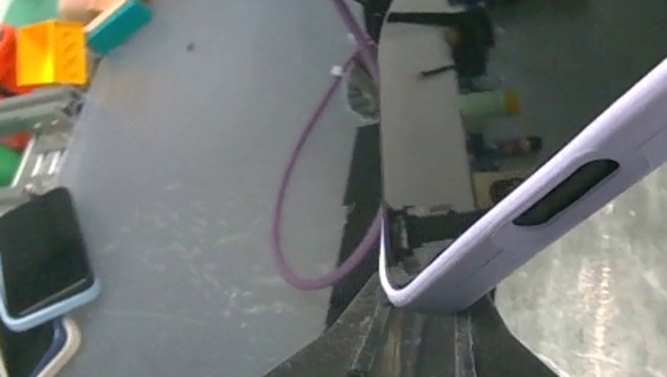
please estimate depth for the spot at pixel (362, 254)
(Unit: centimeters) 46.7
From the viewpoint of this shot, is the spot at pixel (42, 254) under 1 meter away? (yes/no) yes
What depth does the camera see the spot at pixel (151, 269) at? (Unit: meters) 0.607
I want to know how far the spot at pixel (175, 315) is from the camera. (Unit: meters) 0.567
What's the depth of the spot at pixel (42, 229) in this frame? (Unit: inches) 26.6
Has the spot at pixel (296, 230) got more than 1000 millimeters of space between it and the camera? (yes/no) no
